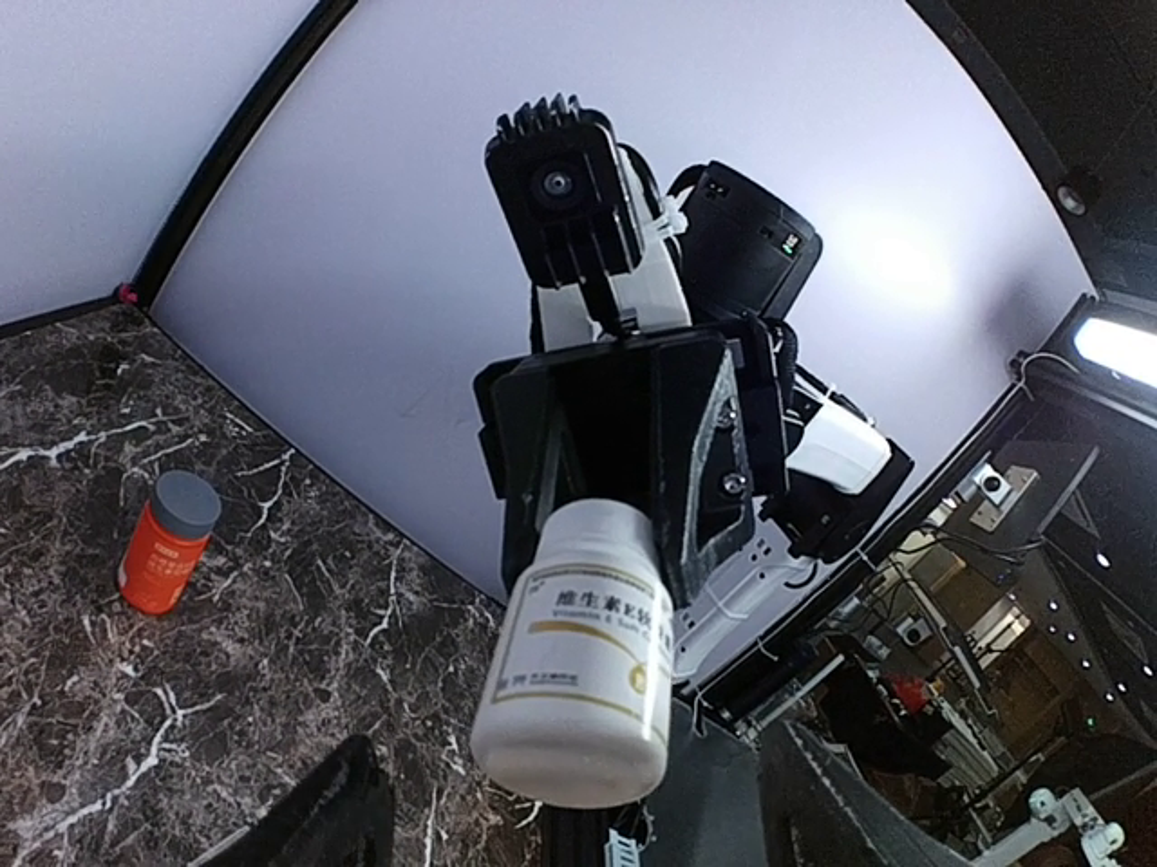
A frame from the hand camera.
If the image were rotated 180 degrees, which side of the white vitamin bottle @ [572, 721] would the grey cap @ [187, 504] be on, right or left?
(A) left (B) right
Answer:
B
Looking from the camera, should the label 'the grey cap @ [187, 504] is on the left of the white vitamin bottle @ [572, 721]' be rejected?
(A) yes (B) no
Answer:
B
To bring the camera into contact with one of the grey cap @ [187, 504] or the white vitamin bottle @ [572, 721], which needs less travel?
(A) the white vitamin bottle (B) the grey cap
Answer:
A
If a photographer sorted just the white vitamin bottle @ [572, 721] and the grey cap @ [187, 504] into near and far layers, would the white vitamin bottle @ [572, 721] go in the foreground or the background?
(A) the background (B) the foreground
Answer:
B
